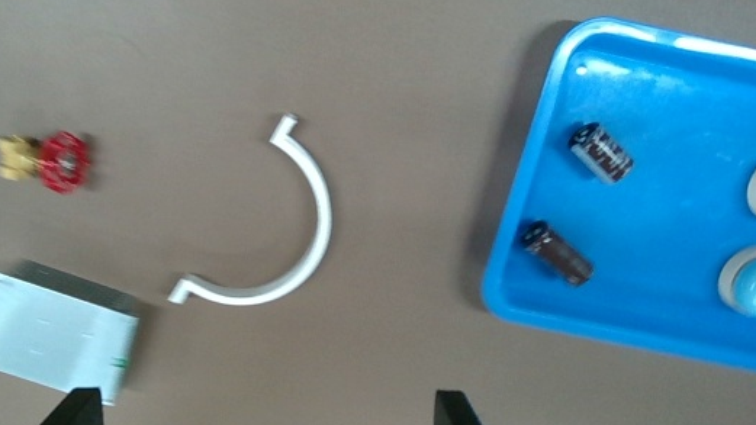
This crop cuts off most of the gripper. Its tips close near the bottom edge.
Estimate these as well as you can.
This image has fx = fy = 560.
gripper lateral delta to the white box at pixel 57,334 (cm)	left by 21
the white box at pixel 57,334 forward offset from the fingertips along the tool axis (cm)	34
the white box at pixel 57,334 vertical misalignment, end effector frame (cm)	down by 8
